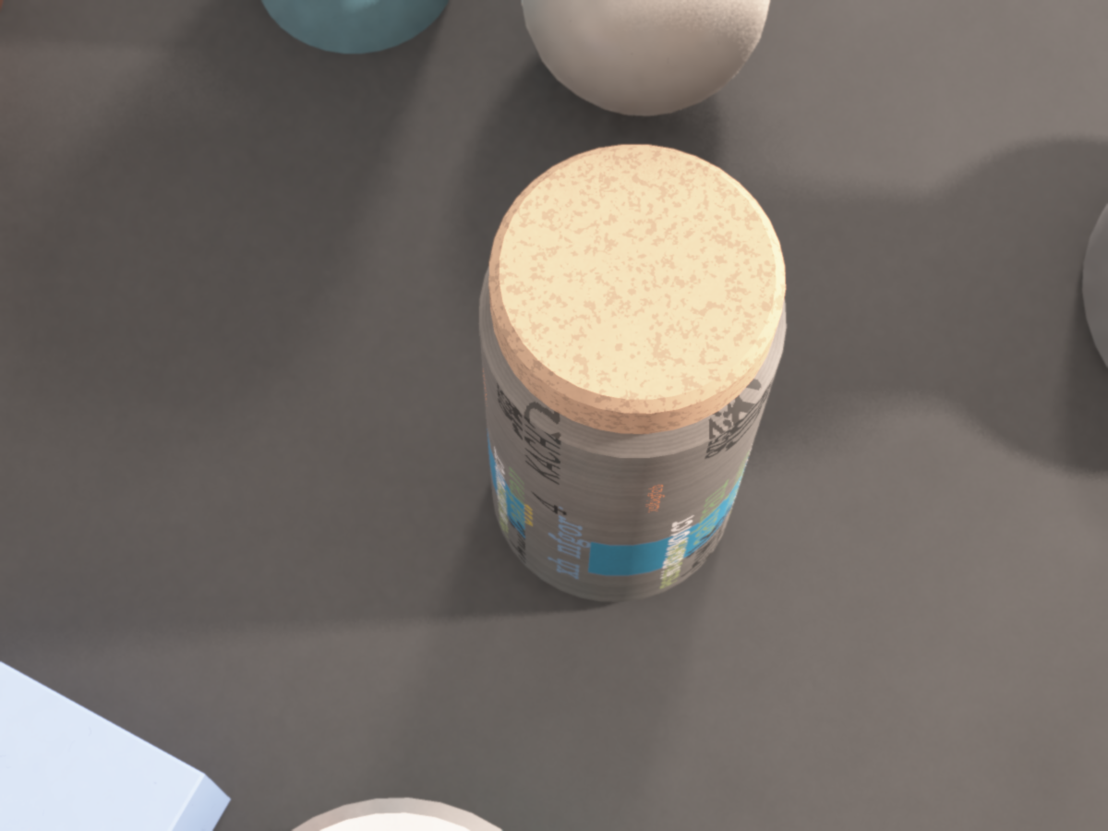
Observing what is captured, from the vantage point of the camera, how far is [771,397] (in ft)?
1.572

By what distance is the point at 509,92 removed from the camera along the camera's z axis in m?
0.512

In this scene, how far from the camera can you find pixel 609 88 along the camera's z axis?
472 mm

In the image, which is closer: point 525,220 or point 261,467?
point 525,220

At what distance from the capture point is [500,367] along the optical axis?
1.169 feet

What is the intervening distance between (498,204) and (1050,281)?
0.153 meters

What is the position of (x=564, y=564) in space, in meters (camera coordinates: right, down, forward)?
(0.003, 0.036, 0.431)

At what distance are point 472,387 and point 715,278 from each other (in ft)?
0.483

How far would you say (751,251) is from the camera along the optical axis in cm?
34.5

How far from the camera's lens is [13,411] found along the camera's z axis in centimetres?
47.6

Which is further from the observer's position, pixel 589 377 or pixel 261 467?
pixel 261 467

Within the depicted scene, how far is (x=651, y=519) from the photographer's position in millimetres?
390

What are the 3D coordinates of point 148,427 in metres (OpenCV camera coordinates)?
(-0.107, 0.003, 0.475)

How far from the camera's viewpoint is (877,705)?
450mm

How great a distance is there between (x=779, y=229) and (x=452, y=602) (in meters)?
0.138

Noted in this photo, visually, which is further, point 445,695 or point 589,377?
point 445,695

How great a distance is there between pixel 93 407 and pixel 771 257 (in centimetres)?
21.2
